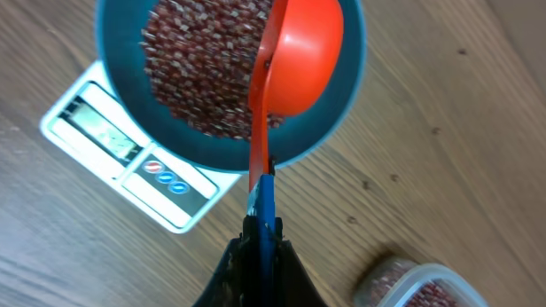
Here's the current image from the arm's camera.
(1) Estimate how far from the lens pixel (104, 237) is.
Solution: Estimated at 10.4 in.
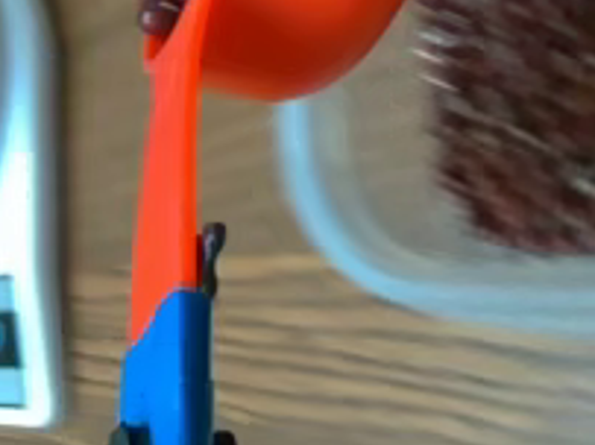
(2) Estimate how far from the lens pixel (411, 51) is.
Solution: Estimated at 9.5 in.
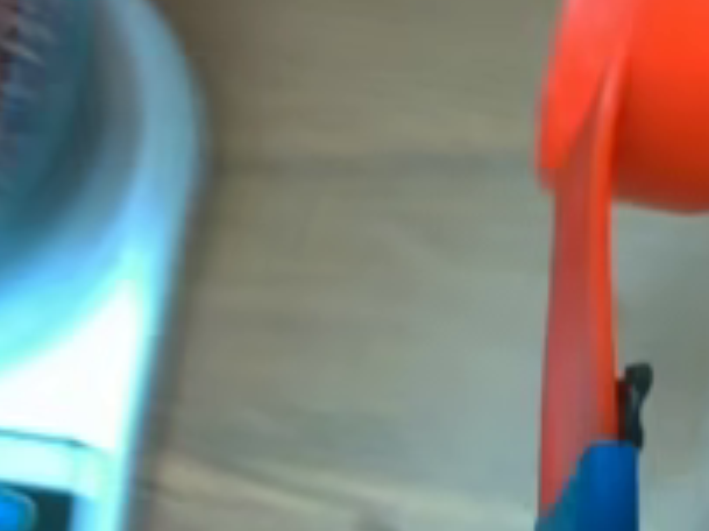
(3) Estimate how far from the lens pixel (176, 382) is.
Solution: Estimated at 15.1 in.
